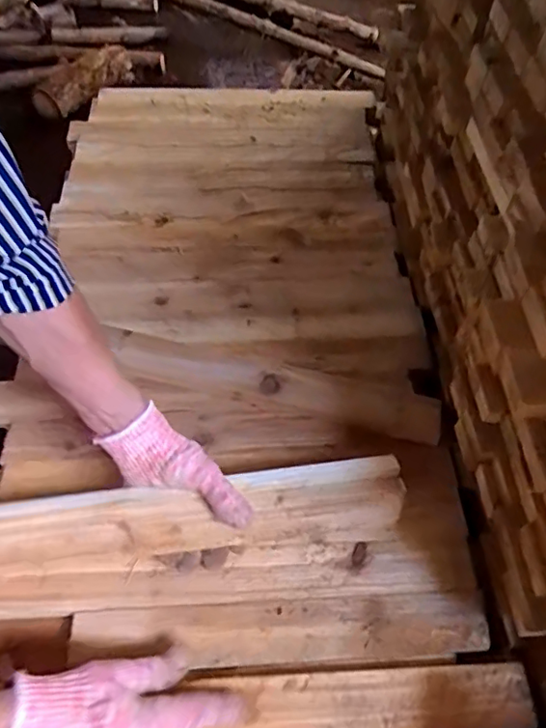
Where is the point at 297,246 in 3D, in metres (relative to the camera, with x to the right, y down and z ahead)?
(0.036, -0.170, 0.830)

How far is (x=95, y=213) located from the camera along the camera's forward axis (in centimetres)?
83.6

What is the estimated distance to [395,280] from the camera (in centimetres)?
79.7

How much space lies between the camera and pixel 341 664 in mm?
517

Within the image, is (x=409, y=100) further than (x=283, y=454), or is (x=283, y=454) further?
(x=409, y=100)

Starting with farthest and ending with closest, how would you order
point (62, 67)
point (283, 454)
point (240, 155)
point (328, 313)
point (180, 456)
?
point (62, 67)
point (240, 155)
point (328, 313)
point (283, 454)
point (180, 456)

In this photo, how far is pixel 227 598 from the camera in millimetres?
546

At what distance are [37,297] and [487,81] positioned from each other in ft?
1.47

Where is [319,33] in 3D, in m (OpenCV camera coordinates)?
(0.173, -1.220, 2.116)

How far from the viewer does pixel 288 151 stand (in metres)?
0.94

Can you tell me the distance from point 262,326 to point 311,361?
0.268 ft

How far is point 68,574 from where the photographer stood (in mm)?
550

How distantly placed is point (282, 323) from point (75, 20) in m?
1.94

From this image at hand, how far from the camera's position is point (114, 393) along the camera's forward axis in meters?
0.49

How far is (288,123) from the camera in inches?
39.28

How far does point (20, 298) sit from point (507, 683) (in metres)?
0.52

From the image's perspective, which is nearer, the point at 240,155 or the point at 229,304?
the point at 229,304

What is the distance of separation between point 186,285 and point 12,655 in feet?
1.52

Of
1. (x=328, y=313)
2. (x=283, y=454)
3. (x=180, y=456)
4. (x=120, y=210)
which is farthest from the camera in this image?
(x=120, y=210)

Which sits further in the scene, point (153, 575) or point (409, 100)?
point (409, 100)

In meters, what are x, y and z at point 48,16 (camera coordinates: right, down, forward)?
(-0.748, -1.156, 1.911)

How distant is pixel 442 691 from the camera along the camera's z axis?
506 millimetres

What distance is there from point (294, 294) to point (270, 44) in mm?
1656
